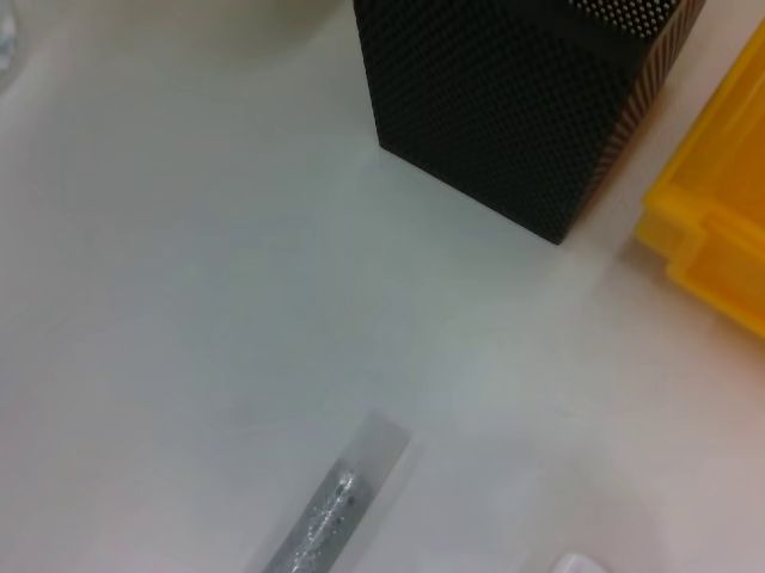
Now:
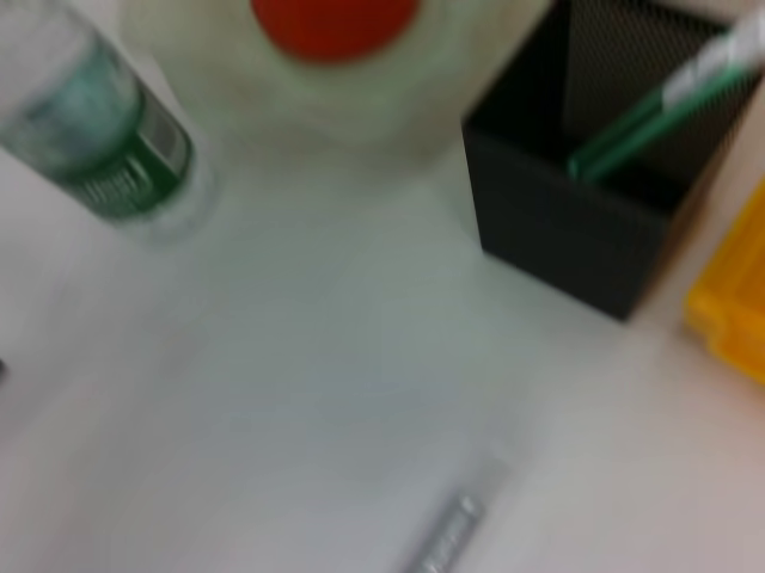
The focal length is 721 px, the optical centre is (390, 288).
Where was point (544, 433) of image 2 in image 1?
[449, 386]
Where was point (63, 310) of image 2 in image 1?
out of view
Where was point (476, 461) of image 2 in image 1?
[358, 422]
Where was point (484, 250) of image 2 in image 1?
[381, 142]
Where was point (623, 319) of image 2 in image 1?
[556, 238]
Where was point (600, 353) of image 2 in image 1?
[524, 282]
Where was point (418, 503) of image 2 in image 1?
[280, 478]
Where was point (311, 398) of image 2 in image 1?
[140, 338]
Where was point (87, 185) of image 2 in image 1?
out of view
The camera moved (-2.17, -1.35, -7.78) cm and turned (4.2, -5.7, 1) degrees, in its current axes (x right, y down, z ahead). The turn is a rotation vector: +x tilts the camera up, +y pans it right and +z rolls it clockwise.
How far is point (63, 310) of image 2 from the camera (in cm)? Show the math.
Match in image 1: out of view, so can't triangulate
Estimated depth ≈ 35.8 cm
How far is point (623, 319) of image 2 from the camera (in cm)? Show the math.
Match in image 1: (556, 238)
Lens distortion: small
Without the rotation = (556, 238) rotated by (-4.2, 5.7, -1) degrees = (633, 287)
Parallax in y = 287 - 319 = -32 px
Pixels from centre = 287 - 288 = -1 px
Depth = (focal length * move down - pixels from centre * move ahead) / parallax = (721 * (-1.35) - (-1) * (-7.78)) / (-32) = (-973.35 - 7.78) / (-32) = -981.13 / (-32) = 30.7 cm
